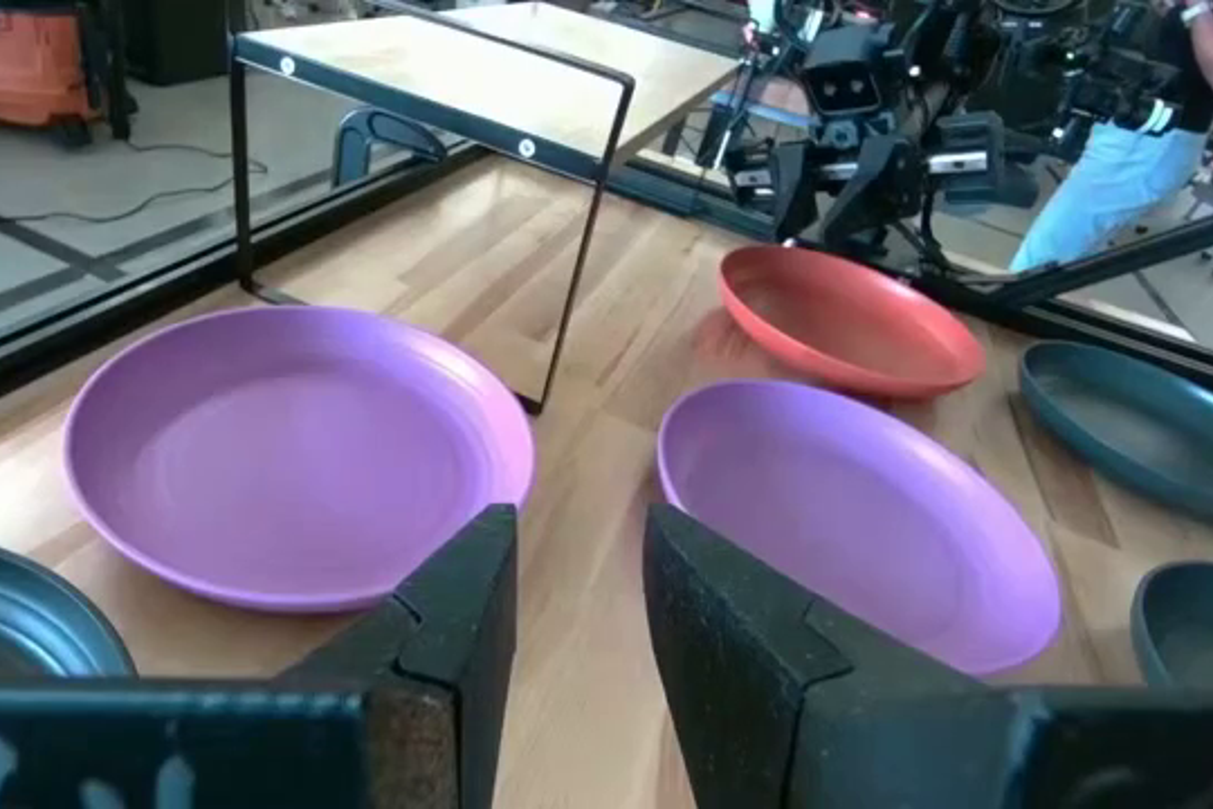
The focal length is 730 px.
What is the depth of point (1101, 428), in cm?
53.7
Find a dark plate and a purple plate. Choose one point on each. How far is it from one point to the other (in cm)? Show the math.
Dark plate: at (1151, 425), depth ≈ 55.6 cm
Purple plate: at (297, 439), depth ≈ 34.6 cm
Gap in the image plane ≈ 59.3 cm
Depth gap = 55.6 - 34.6 = 21.0 cm
Distance = sqrt(gap in the image plane^2 + depth gap^2) = sqrt(59.3^2 + 21.0^2) = 62.9 cm
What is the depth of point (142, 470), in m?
0.307
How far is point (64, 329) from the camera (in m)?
0.357
